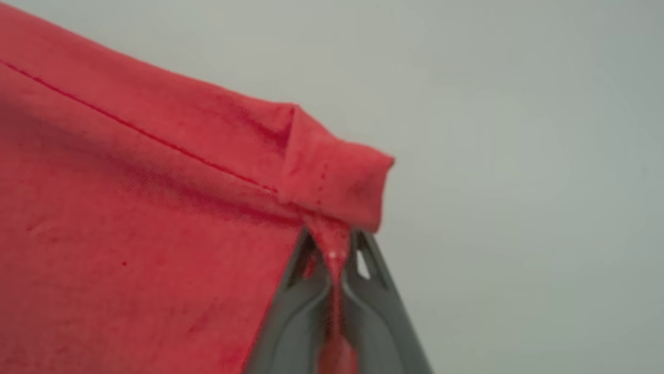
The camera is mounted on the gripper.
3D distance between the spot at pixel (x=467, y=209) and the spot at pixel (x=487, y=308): 119mm.
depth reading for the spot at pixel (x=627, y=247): 389mm.
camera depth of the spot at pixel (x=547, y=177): 381mm.
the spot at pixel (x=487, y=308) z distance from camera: 443mm.
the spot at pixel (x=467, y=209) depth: 408mm.
